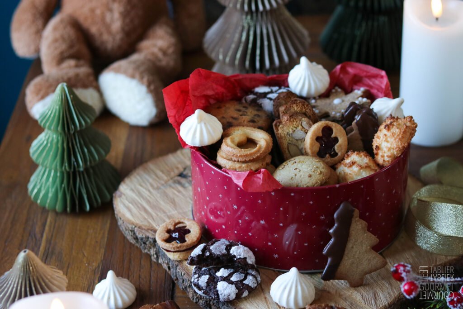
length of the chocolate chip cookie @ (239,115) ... 2.3 inches.
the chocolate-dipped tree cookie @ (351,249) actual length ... 2.7 inches.
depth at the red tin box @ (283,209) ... 27.1 inches.
